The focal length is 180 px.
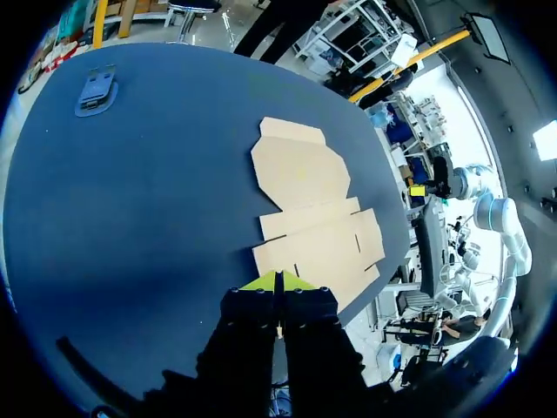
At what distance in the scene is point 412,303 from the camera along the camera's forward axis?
1392 millimetres

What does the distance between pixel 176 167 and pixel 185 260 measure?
0.391 ft

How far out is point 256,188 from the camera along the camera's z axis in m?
0.275

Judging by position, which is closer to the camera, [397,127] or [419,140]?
[419,140]

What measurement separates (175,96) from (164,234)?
224mm

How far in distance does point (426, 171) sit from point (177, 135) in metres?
4.554

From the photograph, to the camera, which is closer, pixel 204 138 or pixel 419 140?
pixel 204 138

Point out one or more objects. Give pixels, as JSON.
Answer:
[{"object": "phone stand", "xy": [97, 90]}]

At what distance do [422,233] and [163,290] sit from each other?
1.471 metres

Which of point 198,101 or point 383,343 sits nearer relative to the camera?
point 198,101

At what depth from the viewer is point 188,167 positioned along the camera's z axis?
0.725 feet

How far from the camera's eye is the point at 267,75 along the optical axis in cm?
38.4

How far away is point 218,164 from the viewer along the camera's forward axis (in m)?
0.248

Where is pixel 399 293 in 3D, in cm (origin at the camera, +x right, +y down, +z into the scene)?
(121.2, 90.9, 140.7)

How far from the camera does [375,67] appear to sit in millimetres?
2589

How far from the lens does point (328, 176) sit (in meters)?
0.386

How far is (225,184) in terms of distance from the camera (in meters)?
0.248

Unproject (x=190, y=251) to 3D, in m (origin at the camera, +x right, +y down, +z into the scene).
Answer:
(-0.107, 0.056, 0.195)
